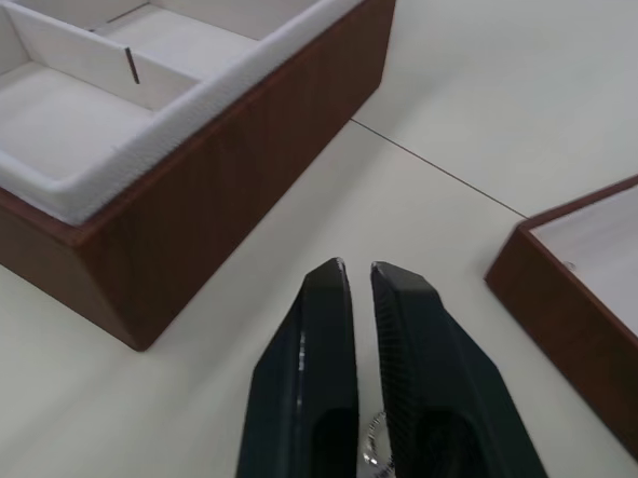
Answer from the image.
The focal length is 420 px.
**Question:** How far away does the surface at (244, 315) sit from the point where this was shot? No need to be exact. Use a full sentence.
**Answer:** In this image, the depth of the surface at (244, 315) is roughly 13 centimetres.

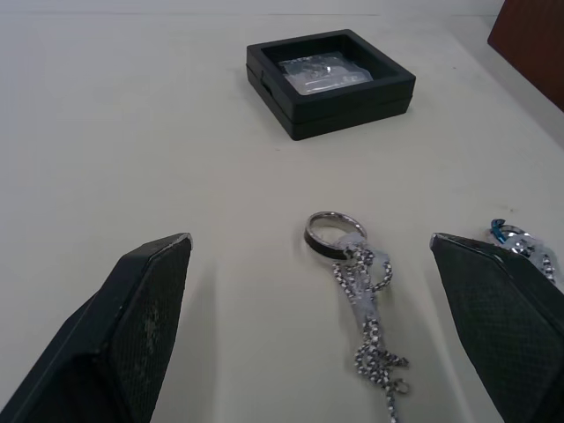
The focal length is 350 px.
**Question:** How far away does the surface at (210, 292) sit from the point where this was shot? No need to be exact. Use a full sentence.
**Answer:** In this image, the depth of the surface at (210, 292) is roughly 11 centimetres.

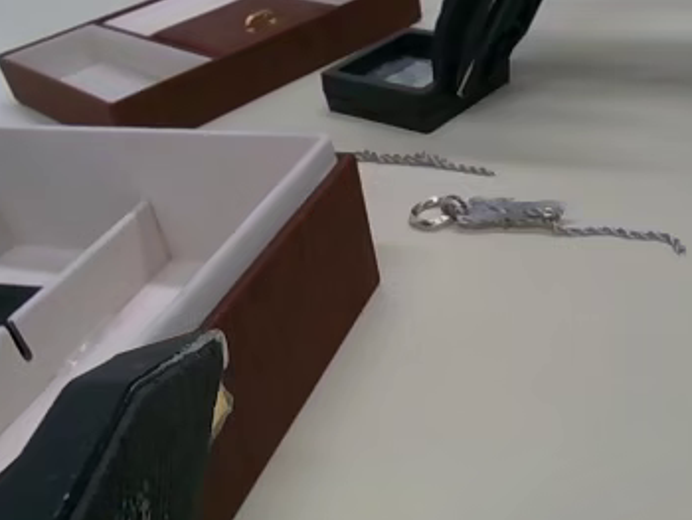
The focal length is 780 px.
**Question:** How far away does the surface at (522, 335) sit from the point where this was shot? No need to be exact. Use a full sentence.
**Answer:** In this image, the depth of the surface at (522, 335) is roughly 23 centimetres.

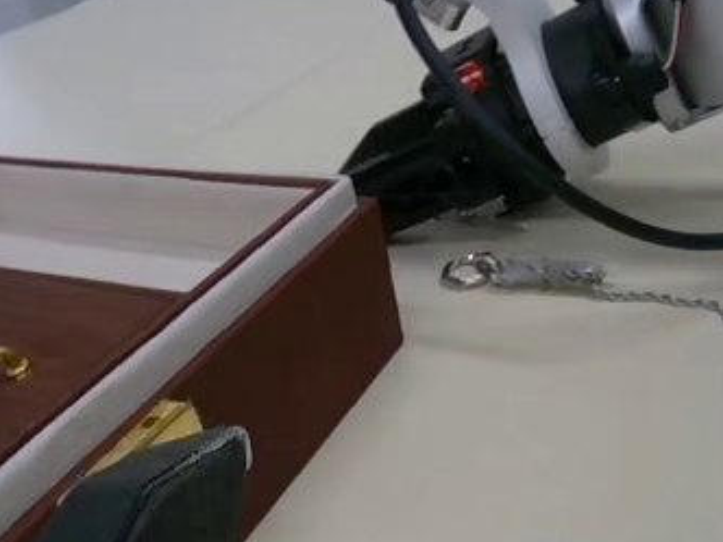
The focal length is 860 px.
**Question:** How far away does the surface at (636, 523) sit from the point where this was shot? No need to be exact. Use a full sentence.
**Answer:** In this image, the depth of the surface at (636, 523) is roughly 19 centimetres.

